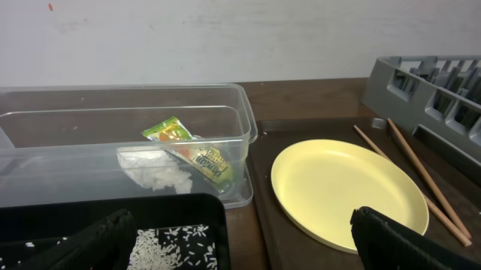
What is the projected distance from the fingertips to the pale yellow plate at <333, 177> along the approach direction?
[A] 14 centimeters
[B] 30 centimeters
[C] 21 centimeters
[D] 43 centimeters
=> C
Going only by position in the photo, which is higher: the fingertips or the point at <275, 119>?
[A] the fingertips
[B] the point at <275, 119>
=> B
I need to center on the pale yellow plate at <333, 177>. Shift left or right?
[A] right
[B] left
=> A
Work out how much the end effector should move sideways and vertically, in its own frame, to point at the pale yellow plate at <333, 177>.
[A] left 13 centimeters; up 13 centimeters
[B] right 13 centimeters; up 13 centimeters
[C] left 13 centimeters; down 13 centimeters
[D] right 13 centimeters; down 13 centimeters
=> D
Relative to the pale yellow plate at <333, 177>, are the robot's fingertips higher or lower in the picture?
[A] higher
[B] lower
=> B
